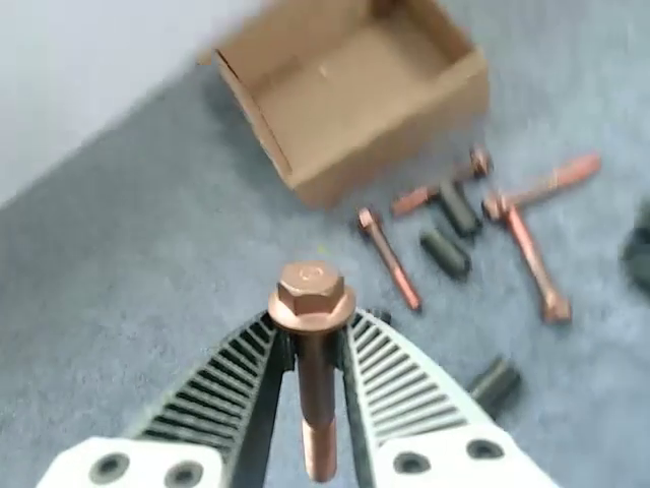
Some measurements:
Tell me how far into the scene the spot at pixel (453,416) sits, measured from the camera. About 8.5 cm
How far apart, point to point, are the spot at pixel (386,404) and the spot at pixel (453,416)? About 1.3 cm
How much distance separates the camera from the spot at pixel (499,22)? About 35.1 cm
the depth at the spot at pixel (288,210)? About 36.0 cm
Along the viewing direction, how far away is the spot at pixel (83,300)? About 39.6 cm
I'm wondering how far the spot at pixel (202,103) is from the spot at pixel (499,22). About 26.0 cm
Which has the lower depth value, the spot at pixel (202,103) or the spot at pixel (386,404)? The spot at pixel (386,404)
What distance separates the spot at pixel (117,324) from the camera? About 37.7 cm
